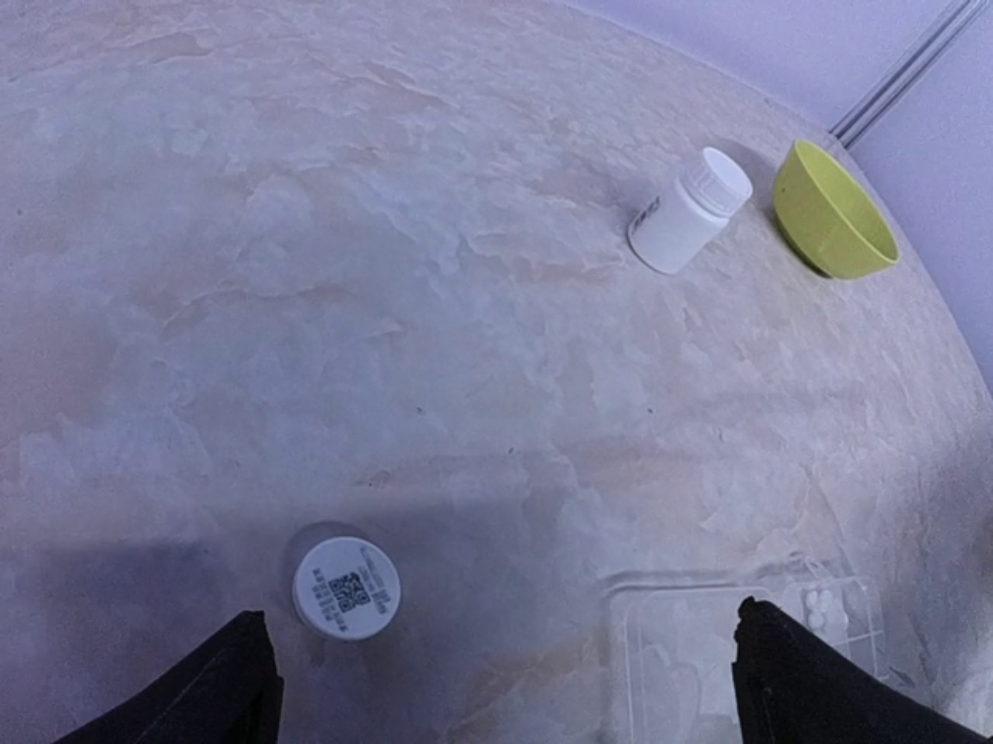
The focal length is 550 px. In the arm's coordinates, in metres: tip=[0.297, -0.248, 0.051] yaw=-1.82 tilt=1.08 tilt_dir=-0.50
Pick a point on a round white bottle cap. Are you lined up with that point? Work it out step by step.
Round white bottle cap: pixel (346, 582)
Spot straight below the gripper: (433, 654)
Gap right in the picture ≈ -0.025 m
Gap up in the picture ≈ 0.016 m
Picture right, in the arm's axes = (cos(yaw), sin(yaw)) = (cos(-1.82), sin(-1.82)) = (-0.247, -0.969)
Picture up, in the arm's axes = (-sin(yaw), cos(yaw)) = (0.969, -0.247)
Move = gap right × picture right + gap up × picture up = -0.025 × (-0.247, -0.969) + 0.016 × (0.969, -0.247) = (0.022, 0.020) m
Goal = tip + move = (0.297, -0.248) + (0.022, 0.020) = (0.319, -0.228) m
Distance to move = √(0.022² + 0.020²) = 0.030 m
Lined up (within 0.02 m)? 0.030 ≥ 0.02, so no
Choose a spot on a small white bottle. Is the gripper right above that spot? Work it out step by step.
Small white bottle: pixel (694, 208)
Spot straight below the gripper: (433, 654)
Gap right in the picture ≈ 0.093 m
Gap up in the picture ≈ 0.168 m
Picture right, in the arm's axes = (cos(yaw), sin(yaw)) = (cos(-1.82), sin(-1.82)) = (-0.247, -0.969)
Picture up, in the arm's axes = (-sin(yaw), cos(yaw)) = (0.969, -0.247)
Move = gap right × picture right + gap up × picture up = 0.093 × (-0.247, -0.969) + 0.168 × (0.969, -0.247) = (0.140, -0.132) m
Goal = tip + move = (0.297, -0.248) + (0.140, -0.132) = (0.437, -0.380) m
Distance to move = √(0.140² + (-0.132)²) = 0.192 m
Lined up (within 0.02 m)? 0.192 ≥ 0.02, so no
